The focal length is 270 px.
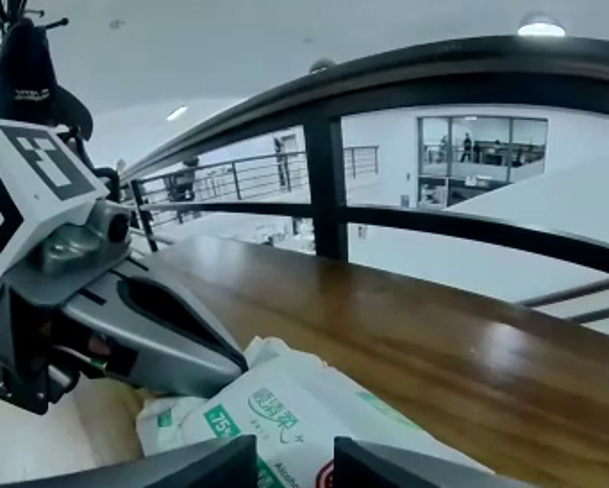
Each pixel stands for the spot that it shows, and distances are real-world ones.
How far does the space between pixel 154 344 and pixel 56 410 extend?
0.636 ft

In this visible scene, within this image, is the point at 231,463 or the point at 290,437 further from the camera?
the point at 290,437

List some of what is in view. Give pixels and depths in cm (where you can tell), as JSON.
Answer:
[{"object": "wet wipes pack", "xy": [288, 440], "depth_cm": 10.0}, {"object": "round wooden table", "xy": [559, 390]}]

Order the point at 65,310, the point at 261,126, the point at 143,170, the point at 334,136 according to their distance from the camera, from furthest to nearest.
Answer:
the point at 143,170 > the point at 261,126 > the point at 334,136 > the point at 65,310

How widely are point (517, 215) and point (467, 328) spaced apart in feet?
5.69

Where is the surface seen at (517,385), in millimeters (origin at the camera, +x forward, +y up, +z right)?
(153, -96, 160)

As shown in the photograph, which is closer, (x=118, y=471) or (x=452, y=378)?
(x=118, y=471)

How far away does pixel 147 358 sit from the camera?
11.4 centimetres

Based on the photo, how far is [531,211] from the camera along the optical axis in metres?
1.41

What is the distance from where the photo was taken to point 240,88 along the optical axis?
4470 mm

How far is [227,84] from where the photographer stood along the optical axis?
428.2 cm

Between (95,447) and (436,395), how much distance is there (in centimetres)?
25.7

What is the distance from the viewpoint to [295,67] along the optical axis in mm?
4637

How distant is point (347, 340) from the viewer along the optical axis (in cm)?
22.8

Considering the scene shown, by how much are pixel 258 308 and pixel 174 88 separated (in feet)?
15.48

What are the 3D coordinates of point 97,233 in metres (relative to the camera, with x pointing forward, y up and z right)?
(0.136, 0.011, -0.120)

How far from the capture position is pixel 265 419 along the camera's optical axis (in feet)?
0.35

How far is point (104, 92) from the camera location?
314.5 cm
